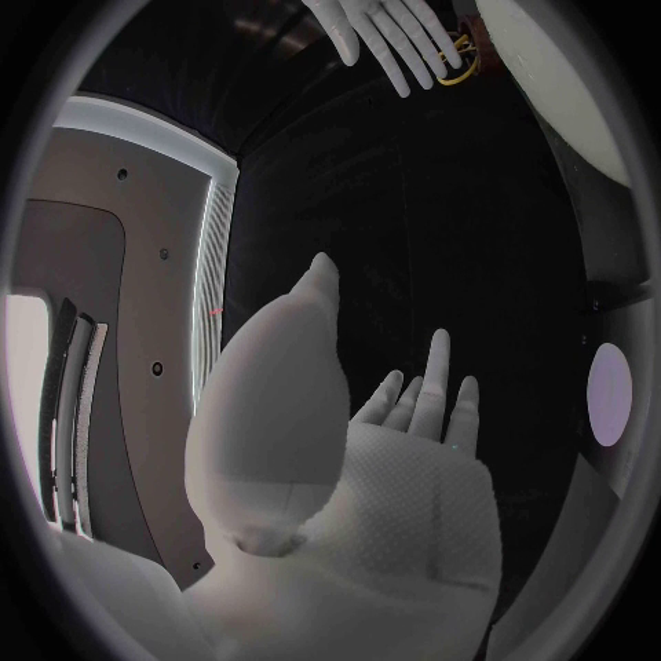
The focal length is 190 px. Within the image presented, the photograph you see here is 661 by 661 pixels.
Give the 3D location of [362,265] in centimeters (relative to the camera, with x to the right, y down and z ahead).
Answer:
(10.3, -17.3, 62.5)

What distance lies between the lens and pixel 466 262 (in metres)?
0.440

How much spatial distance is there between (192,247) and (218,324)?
1.610 feet

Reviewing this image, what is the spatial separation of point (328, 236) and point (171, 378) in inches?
49.39

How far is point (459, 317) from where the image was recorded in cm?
45.1

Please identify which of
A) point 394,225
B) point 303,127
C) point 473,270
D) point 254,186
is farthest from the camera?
point 254,186

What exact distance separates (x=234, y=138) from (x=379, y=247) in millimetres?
1339

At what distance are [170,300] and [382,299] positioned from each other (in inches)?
51.10

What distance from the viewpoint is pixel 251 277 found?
102.8 centimetres

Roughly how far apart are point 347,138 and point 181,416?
66.67 inches

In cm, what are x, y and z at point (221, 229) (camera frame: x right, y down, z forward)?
(-85.6, -60.8, 122.4)

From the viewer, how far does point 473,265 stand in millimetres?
429

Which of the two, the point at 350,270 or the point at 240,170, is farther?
the point at 240,170

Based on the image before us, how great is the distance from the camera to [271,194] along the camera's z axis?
0.954 m

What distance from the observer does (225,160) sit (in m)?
1.132

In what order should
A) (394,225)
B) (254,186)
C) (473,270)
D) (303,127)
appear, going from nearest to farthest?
(473,270), (394,225), (303,127), (254,186)

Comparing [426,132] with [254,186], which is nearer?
[426,132]

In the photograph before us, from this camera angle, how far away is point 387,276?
0.575 m

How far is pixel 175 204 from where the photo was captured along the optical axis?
3.013ft

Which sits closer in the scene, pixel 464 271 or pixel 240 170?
pixel 464 271

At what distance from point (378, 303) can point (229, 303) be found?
1.055 m

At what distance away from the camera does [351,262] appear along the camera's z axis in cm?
64.9

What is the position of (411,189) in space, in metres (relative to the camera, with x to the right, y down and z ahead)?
(0.259, -0.369, 0.529)
